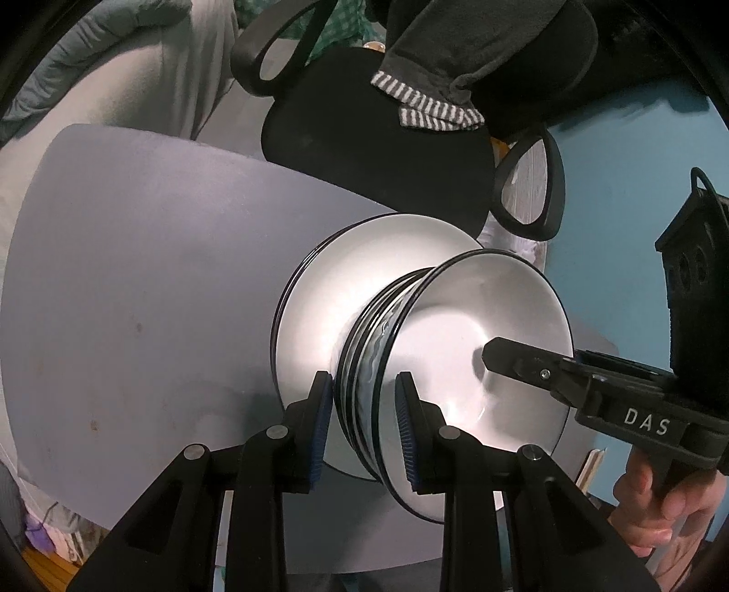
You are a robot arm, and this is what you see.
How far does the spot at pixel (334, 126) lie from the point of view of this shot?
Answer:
38.2 cm.
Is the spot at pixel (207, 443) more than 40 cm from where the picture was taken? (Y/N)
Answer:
N.
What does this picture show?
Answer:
A gripper marked DAS is over a grey table with white, dark-rimmed dishes on it, next to a black chair and a blue wall.
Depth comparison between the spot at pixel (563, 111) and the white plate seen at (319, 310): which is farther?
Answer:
The spot at pixel (563, 111).
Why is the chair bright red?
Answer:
The chair isn't red; it's black.
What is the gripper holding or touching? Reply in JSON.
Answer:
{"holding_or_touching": "white dish with a dark rim"}
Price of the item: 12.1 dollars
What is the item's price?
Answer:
The item's price is 12.1 dollars.
